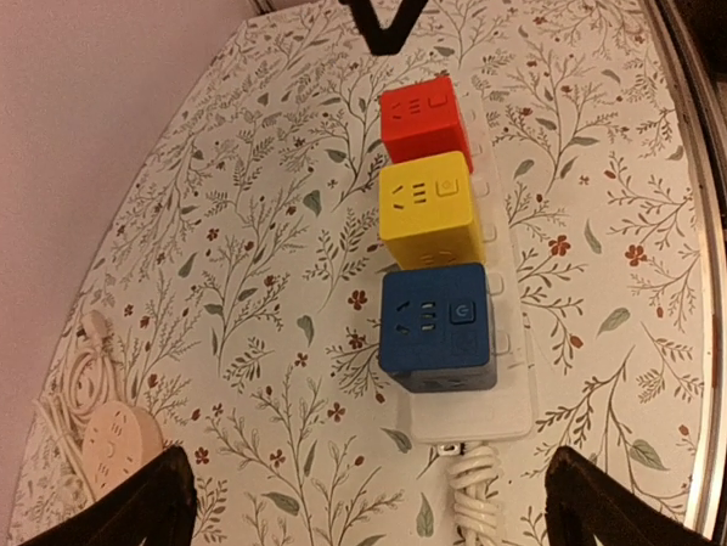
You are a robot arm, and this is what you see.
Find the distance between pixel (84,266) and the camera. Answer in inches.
19.8 inches
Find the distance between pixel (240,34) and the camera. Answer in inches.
26.6 inches
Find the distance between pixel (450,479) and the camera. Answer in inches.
10.0 inches
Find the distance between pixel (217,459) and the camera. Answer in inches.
12.5 inches
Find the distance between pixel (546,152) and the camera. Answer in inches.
13.4 inches
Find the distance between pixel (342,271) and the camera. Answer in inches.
14.1 inches
